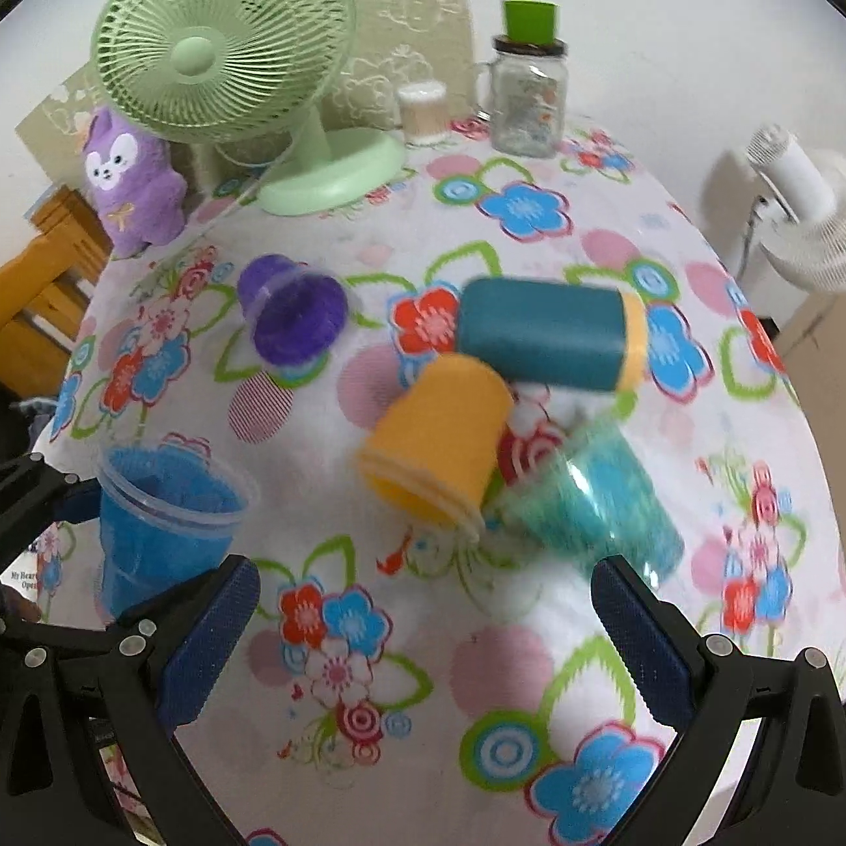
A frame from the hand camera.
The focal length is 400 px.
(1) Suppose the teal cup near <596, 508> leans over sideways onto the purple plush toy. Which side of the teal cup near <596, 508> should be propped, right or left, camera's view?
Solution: left
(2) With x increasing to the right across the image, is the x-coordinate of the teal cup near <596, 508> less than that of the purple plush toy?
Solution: no
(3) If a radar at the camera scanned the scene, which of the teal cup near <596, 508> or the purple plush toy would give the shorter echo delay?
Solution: the teal cup
